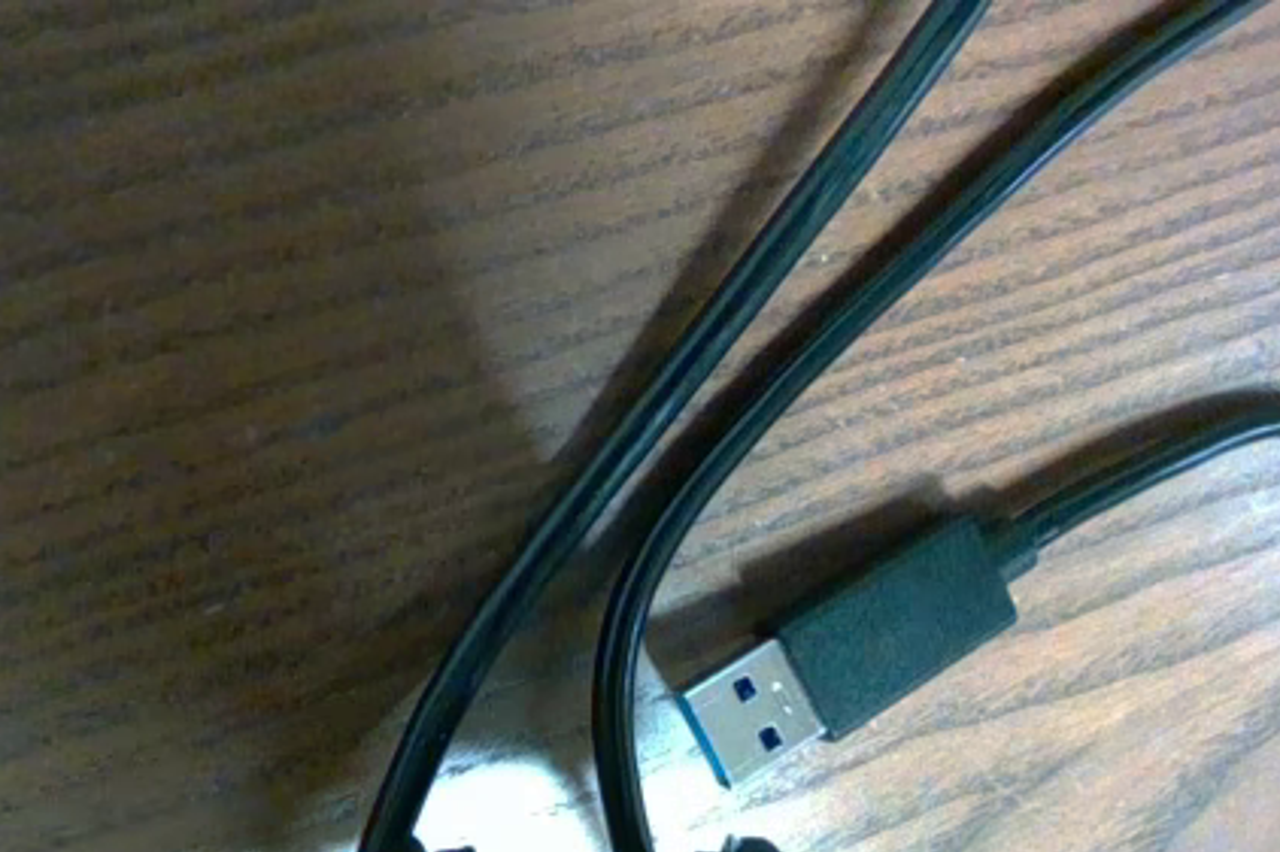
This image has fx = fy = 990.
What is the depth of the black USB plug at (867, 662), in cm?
11.6
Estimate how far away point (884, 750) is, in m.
0.124
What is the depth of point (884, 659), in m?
0.111
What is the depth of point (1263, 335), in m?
0.125
